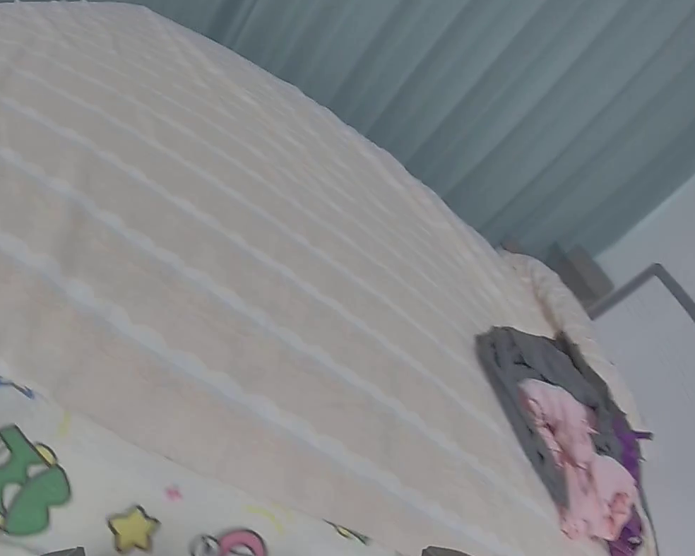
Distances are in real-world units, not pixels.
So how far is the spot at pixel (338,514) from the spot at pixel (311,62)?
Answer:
1485 mm.
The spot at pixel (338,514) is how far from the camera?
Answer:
201 mm.
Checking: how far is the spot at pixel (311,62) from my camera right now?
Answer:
1336 mm.
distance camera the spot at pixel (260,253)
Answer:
346 mm.
